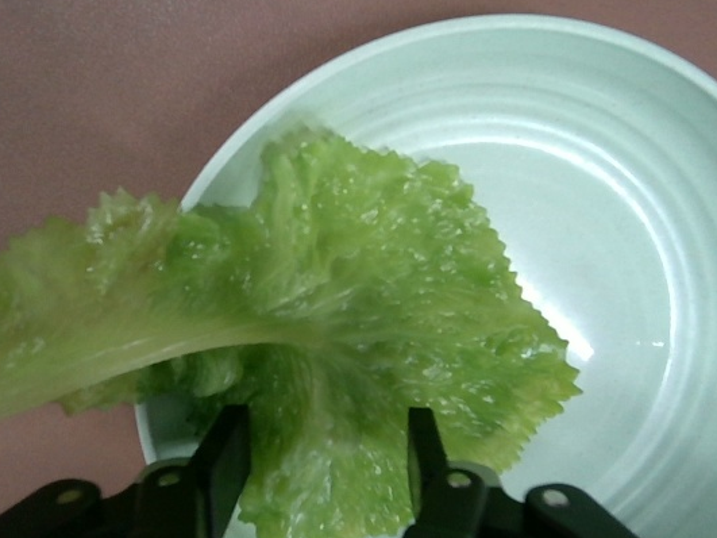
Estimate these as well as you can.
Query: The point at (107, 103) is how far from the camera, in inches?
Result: 5.9 in
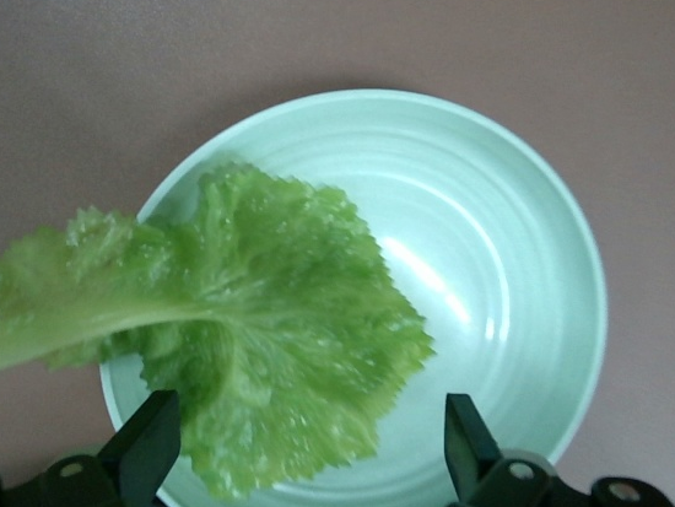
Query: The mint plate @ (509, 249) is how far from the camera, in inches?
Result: 8.0 in
